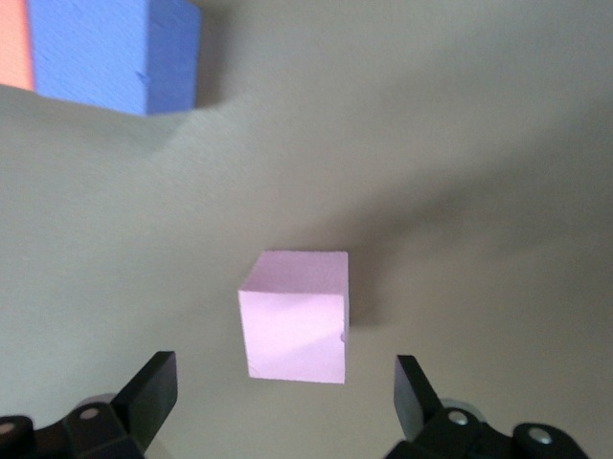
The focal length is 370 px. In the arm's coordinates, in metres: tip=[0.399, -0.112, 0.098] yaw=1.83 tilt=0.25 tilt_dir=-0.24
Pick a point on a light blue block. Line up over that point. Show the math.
Light blue block: pixel (116, 54)
Spot straight below the gripper: (301, 317)
Offset right in the image: about -0.085 m
Offset up in the image: about 0.139 m
Image right, in the arm's axes = (cos(yaw), sin(yaw)) = (cos(1.83), sin(1.83)) = (-0.256, 0.967)
Image up, in the arm's axes = (-sin(yaw), cos(yaw)) = (-0.967, -0.256)
Move = offset right * image right + offset up * image up = -0.085 * (-0.256, 0.967) + 0.139 * (-0.967, -0.256) = (-0.113, -0.118) m
Goal = tip + move = (0.399, -0.112) + (-0.113, -0.118) = (0.286, -0.230) m
Length of the move = sqrt((-0.113)^2 + (-0.118)^2) = 0.163 m
Lined up to begin with (within 0.02 m)? 0.163 >= 0.02, so no
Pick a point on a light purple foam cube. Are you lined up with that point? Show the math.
Light purple foam cube: pixel (294, 292)
Spot straight below the gripper: (301, 317)
Offset right in the image: about -0.004 m
Offset up in the image: about 0.015 m
Image right, in the arm's axes = (cos(yaw), sin(yaw)) = (cos(1.83), sin(1.83)) = (-0.256, 0.967)
Image up, in the arm's axes = (-sin(yaw), cos(yaw)) = (-0.967, -0.256)
Move = offset right * image right + offset up * image up = -0.004 * (-0.256, 0.967) + 0.015 * (-0.967, -0.256) = (-0.013, -0.008) m
Goal = tip + move = (0.399, -0.112) + (-0.013, -0.008) = (0.386, -0.120) m
Length of the move = sqrt((-0.013)^2 + (-0.008)^2) = 0.015 m
Lined up (within 0.02 m)? 0.015 < 0.02, so yes
